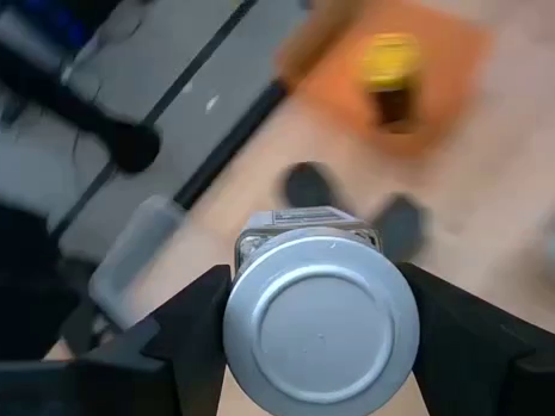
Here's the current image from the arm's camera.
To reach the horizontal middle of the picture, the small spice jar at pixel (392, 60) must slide left.
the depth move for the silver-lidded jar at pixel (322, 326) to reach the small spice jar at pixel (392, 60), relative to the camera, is farther
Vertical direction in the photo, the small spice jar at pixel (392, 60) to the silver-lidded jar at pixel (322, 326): down.
